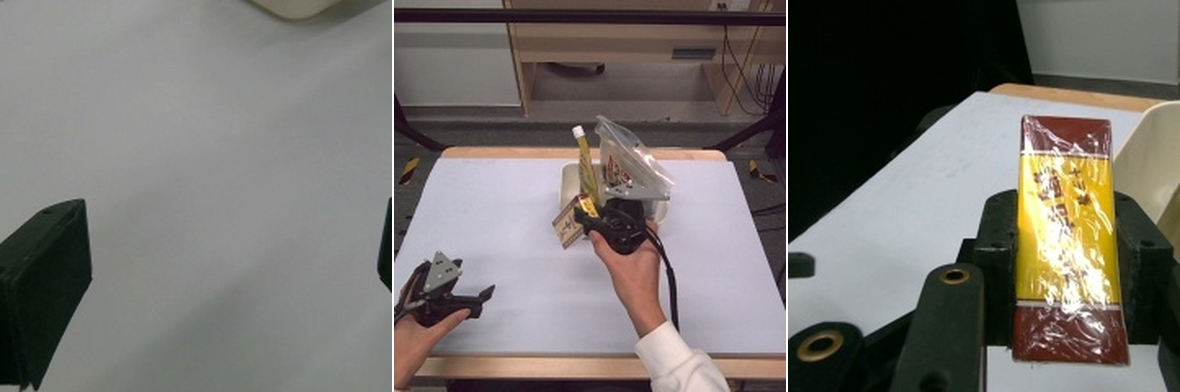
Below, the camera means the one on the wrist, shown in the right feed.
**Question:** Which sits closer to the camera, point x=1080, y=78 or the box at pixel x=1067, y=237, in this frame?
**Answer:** The box at pixel x=1067, y=237.

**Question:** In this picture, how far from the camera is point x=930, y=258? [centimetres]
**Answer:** Approximately 36.3 cm.

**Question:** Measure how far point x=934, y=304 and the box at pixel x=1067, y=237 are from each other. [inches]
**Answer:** Approximately 1.6 in.

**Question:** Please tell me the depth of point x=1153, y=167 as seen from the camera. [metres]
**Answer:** Approximately 0.289 m.

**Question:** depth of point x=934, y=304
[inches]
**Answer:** Approximately 2.5 in.

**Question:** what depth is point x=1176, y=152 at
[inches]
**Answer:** Approximately 11.1 in.

